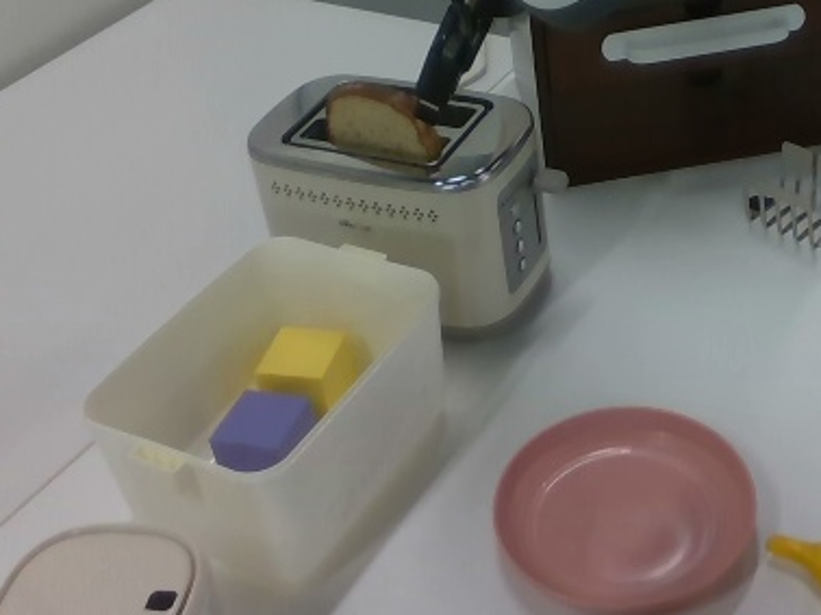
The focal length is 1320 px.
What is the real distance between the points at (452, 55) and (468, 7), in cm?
3.7
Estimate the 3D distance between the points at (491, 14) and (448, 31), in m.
0.037
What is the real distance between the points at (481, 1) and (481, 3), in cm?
0.2
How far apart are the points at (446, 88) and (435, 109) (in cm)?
5.1
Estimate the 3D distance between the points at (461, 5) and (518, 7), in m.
0.042
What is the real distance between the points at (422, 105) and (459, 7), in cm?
10.1
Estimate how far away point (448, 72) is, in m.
0.973
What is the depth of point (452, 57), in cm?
96.4
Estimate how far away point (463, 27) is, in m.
0.982
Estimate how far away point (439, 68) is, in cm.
97.3
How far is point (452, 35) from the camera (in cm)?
97.6
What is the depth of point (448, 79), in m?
0.978
